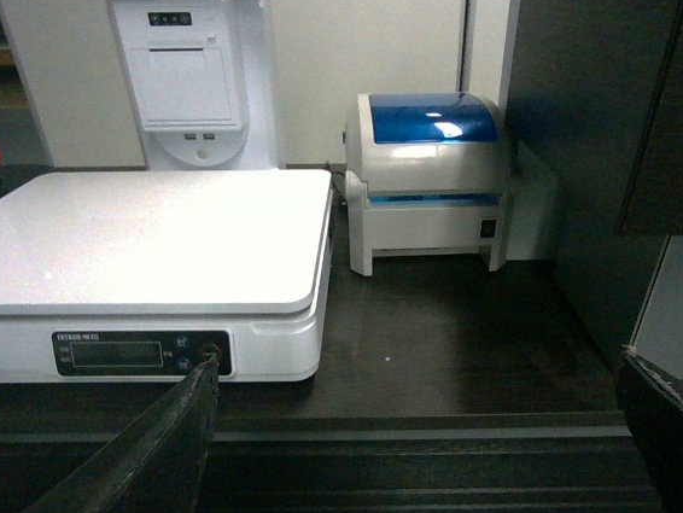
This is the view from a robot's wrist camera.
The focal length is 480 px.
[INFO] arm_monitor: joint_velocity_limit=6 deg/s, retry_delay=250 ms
Which one is closer to the lens, the spot at pixel (612, 359) or the spot at pixel (404, 118), in this image? spot at pixel (612, 359)
Tell me the distance from the viewpoint to the spot at pixel (190, 455). (Unit: mm) Digits only. 86
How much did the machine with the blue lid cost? I can't tell its price from a photo.
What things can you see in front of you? I can see a white scale-like device with a flat top and a display panel, a whitish machine with a curved blue lid, a white wall-mounted unit, a dark surface, and my two dark gripper fingers.
Estimate how far from the lens the point @ (432, 176) is. (Unit: mm) Digits only. 480
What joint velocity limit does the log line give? 6 deg/s
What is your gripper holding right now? Nothing, it looks empty.
